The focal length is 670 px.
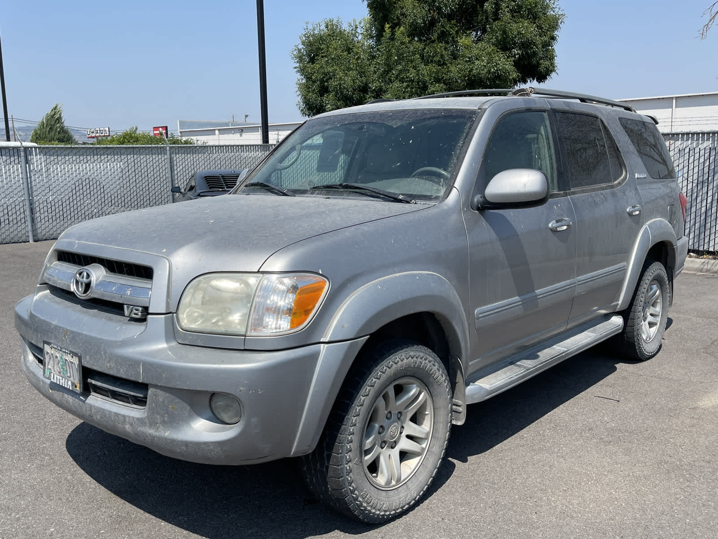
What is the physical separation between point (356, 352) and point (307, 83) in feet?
76.9

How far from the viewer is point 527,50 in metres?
19.4

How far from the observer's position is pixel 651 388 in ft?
15.8

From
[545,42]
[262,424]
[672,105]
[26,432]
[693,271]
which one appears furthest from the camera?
[672,105]

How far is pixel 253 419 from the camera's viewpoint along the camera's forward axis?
99.6 inches

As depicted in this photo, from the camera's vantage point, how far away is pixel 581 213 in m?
4.18

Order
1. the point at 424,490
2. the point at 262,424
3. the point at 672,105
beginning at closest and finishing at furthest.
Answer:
the point at 262,424
the point at 424,490
the point at 672,105

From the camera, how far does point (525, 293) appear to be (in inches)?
147

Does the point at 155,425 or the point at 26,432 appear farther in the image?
the point at 26,432

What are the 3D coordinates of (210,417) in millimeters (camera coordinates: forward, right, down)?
(2615, -579, 577)

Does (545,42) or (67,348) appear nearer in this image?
(67,348)

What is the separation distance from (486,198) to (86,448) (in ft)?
8.52

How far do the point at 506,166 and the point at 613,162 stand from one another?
1.35 metres

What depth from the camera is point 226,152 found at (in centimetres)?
1591

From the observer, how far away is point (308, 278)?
2648 mm

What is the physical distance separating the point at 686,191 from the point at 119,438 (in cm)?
908

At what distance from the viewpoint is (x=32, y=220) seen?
12.7 metres

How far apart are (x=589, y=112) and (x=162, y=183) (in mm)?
11650

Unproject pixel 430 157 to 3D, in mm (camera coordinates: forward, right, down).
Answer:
(3639, 385, -606)

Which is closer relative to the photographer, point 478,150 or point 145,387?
point 145,387

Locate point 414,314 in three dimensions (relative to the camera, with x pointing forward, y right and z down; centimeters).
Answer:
(320, 26, 21)

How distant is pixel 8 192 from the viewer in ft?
40.5

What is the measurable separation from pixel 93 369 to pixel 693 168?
9669mm
